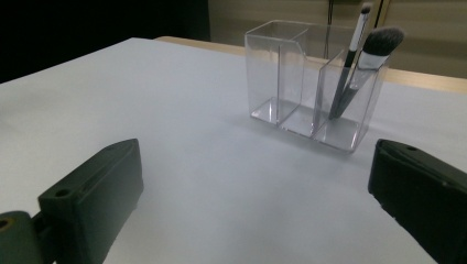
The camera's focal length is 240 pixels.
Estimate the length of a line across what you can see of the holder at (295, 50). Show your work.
Actual size ≈ 11.3 cm
Edges: (291, 131), (324, 26)
Apparent size = sqrt((324 - 291)^2 + (131 - 26)^2) = 110 px
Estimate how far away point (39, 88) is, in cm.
42.7
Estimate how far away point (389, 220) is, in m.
0.176
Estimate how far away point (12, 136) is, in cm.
31.1
